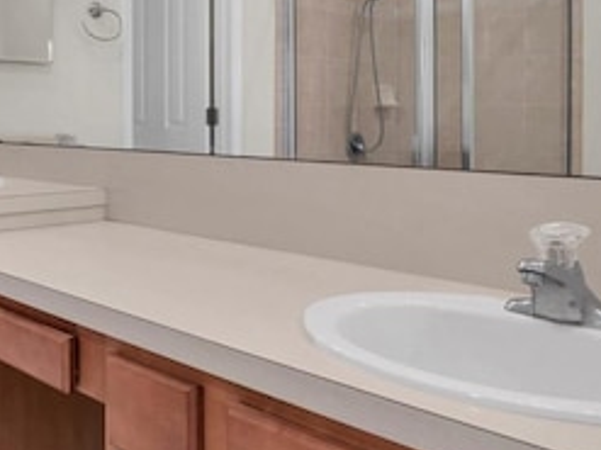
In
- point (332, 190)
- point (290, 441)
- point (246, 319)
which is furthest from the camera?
point (332, 190)

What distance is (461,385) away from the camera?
79 cm

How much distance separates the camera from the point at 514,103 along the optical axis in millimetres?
1239

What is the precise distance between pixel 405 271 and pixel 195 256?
0.37 m

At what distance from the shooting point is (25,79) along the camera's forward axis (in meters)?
2.24

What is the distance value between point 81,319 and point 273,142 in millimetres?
588

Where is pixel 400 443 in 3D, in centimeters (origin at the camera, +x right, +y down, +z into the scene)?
(8, 19, 78)

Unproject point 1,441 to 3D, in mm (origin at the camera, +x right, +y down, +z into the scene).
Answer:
(-676, 485, 1805)

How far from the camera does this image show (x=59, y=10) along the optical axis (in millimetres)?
2092

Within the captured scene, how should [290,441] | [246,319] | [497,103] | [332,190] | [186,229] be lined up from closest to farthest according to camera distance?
[290,441] < [246,319] < [497,103] < [332,190] < [186,229]

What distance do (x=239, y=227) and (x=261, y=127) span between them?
0.21 meters

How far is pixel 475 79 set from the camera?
4.14 feet

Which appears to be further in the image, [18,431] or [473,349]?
[18,431]

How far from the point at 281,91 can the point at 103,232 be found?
523 mm

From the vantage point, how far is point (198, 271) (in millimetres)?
1341

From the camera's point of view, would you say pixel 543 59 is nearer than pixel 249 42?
Yes

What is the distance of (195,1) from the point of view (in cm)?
169

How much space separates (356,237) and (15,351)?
1.99ft

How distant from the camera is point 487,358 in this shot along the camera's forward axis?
1.11 m

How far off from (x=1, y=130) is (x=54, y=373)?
1375mm

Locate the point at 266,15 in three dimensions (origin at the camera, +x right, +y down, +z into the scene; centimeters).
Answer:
(-7, -40, 152)

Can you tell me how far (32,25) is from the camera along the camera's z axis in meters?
2.19

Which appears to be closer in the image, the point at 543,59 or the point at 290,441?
the point at 290,441
